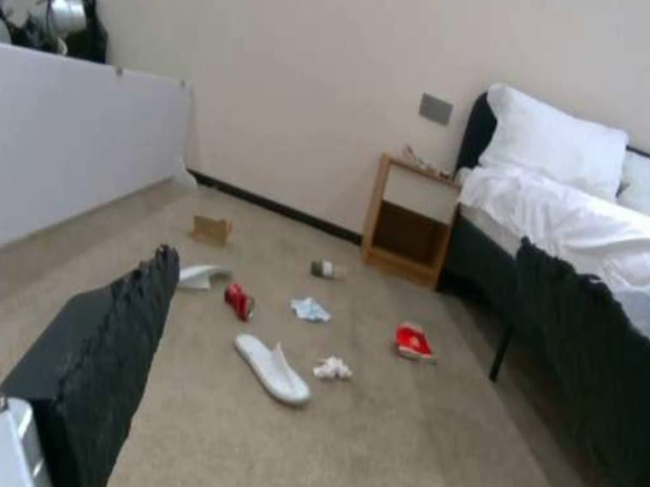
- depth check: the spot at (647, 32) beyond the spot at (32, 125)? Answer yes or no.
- Yes
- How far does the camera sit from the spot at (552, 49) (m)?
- Approx. 2.32 m
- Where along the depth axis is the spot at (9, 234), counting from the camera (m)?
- Approx. 1.14 m
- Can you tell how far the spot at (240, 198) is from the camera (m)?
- Approx. 2.51 m
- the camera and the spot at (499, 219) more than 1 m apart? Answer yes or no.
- Yes
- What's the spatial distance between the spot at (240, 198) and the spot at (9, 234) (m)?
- Approx. 1.43 m
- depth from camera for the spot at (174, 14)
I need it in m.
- Approx. 2.32 m
